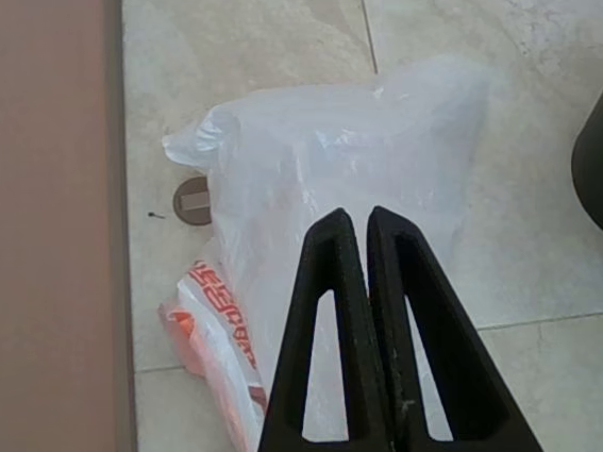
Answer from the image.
Question: depth of the surface at (186, 53)
(A) 86 cm
(B) 188 cm
(C) 39 cm
Answer: (A) 86 cm

Question: What's the camera depth reading for the surface at (502, 100)?
(A) 83 cm
(B) 40 cm
Answer: (A) 83 cm

Question: Which is the more distant of the surface at (455, 231) and the surface at (60, 356)?
(A) the surface at (455, 231)
(B) the surface at (60, 356)
Answer: (A) the surface at (455, 231)

Question: Which of the surface at (94, 9) and the surface at (256, 314) is at the front, depth-wise?
(A) the surface at (256, 314)
(B) the surface at (94, 9)
Answer: (A) the surface at (256, 314)

Question: Work out how far the surface at (186, 53) is from the new bag at (319, 148).
(A) 34 cm
(B) 18 cm
Answer: (A) 34 cm

Question: distance camera the new bag at (319, 148)
(A) 60 cm
(B) 105 cm
Answer: (A) 60 cm

